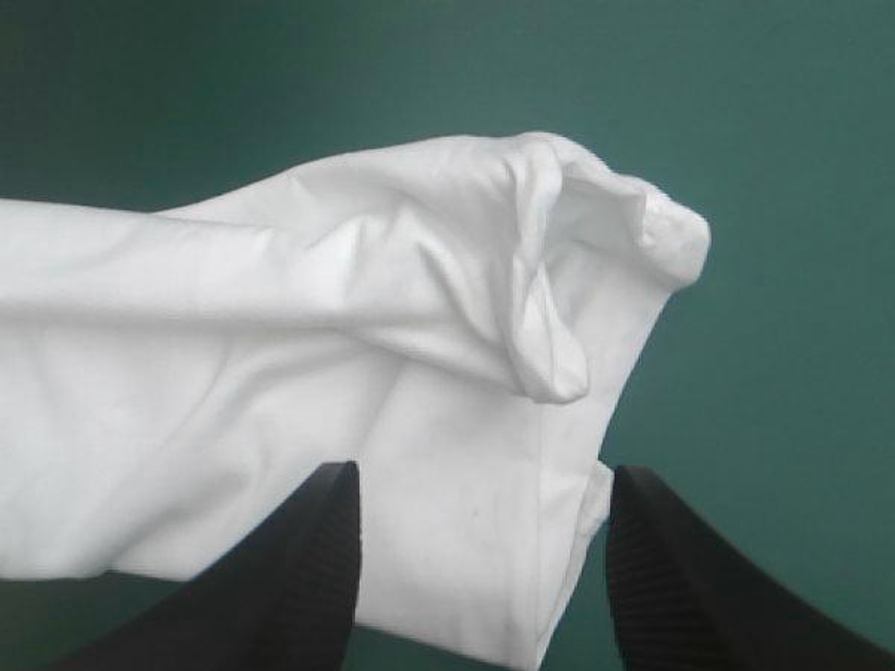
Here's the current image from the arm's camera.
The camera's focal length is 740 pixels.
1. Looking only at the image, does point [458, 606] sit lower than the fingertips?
Yes.
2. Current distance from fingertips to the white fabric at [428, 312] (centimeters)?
The gap is 10.4 cm.
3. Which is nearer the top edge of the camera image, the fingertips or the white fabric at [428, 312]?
The white fabric at [428, 312] is closer to the top edge than the fingertips.
